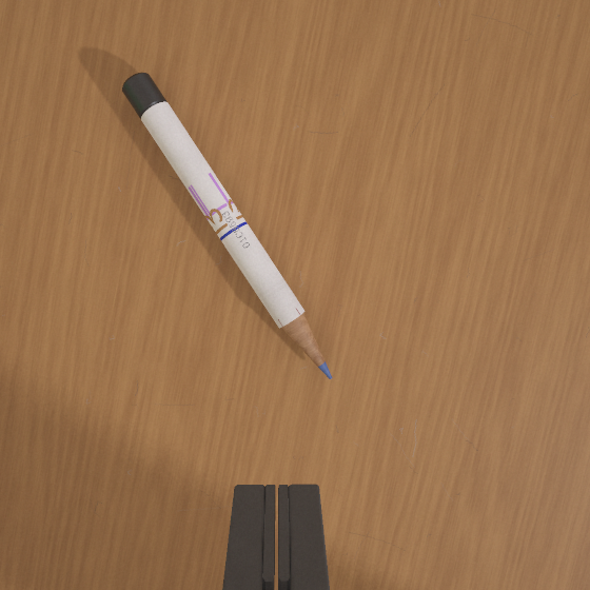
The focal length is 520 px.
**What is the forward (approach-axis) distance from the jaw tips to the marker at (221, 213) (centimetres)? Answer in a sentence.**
Ignoring sideways offset, the marker at (221, 213) is ahead of the fingertips along the gripper's pointing direction by 10.7 cm.

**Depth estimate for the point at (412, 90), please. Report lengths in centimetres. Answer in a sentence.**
The distance between the lens and the point at (412, 90) is 20.5 cm.

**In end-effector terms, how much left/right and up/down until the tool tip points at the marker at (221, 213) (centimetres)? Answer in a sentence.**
To line the gripper up with the marker at (221, 213), it should move 2.1 cm left and 4.1 cm up.

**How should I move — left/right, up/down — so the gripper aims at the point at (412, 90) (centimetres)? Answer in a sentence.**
Aiming the tool tip at the point at (412, 90) without moving forward requires 5.4 cm right and 8.5 cm up.

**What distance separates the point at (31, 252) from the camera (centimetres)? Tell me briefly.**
The point at (31, 252) sits 21.2 cm from the camera.

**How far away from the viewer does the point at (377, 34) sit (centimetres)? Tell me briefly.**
The point at (377, 34) is at a depth of 20.4 cm.

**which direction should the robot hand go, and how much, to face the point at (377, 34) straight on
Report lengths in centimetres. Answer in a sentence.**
The end effector points straight at the point at (377, 34) after shifting 4.0 cm right and 10.5 cm up.

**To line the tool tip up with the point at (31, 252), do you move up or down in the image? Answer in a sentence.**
As shown by the wrist cam, the gripper reaches the point at (31, 252) in aim by moving up.

